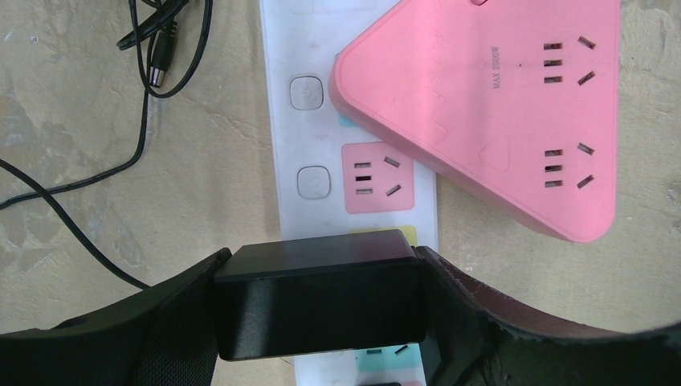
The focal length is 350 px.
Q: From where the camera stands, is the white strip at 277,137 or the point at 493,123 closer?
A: The point at 493,123.
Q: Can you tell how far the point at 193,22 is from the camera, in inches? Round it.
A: 7 in.
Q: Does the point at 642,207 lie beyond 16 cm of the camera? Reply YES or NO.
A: YES.
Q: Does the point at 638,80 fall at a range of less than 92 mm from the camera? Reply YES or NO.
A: NO.
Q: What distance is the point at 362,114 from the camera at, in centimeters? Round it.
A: 13 cm.
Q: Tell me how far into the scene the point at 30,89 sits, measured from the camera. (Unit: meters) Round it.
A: 0.19 m.
